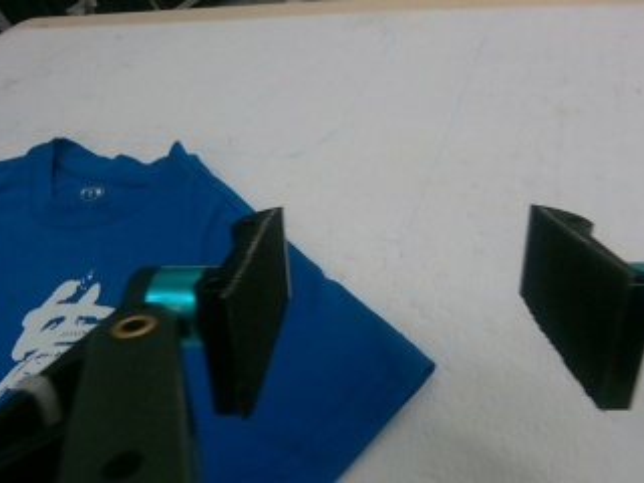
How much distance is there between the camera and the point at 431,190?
0.742 feet

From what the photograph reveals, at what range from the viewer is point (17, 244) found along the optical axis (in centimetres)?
29.1

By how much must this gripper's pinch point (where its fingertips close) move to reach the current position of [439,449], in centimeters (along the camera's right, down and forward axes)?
(2.1, 6.4, 3.4)

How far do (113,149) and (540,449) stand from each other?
0.338m

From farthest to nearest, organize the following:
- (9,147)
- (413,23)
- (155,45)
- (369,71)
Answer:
1. (155,45)
2. (9,147)
3. (413,23)
4. (369,71)

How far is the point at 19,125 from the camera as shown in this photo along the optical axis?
423mm

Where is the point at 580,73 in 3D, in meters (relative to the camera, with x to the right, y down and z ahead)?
(0.160, -0.104, 0.256)

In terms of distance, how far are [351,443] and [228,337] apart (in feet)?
0.317

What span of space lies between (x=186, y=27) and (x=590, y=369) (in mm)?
526

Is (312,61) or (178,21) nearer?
(312,61)

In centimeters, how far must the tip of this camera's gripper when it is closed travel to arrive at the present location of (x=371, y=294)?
8.5

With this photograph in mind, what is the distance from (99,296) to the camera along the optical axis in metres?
0.238

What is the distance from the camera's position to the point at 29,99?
463mm

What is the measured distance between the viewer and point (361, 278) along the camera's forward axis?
0.662 ft

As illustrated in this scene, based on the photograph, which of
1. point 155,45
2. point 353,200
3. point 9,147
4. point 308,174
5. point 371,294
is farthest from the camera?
point 155,45

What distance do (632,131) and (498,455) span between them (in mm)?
181

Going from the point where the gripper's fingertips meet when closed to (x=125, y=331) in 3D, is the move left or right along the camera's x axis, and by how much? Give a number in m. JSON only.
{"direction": "left", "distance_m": 0.051}

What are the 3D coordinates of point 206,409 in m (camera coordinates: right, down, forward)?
(-0.046, 0.067, 0.179)

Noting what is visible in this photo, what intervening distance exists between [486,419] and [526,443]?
1.4 cm

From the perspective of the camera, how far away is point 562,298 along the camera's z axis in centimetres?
8.4

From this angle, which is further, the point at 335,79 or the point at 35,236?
the point at 335,79

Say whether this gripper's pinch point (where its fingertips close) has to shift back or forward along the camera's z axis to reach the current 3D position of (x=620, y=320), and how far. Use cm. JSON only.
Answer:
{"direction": "back", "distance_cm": 4.4}

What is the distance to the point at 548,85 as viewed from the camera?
0.840ft

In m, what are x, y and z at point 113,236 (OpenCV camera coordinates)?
(-0.121, -0.003, 0.267)

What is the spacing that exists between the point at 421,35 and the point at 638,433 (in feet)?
1.009

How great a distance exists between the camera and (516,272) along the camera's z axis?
18.0 cm

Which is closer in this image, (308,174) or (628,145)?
(628,145)
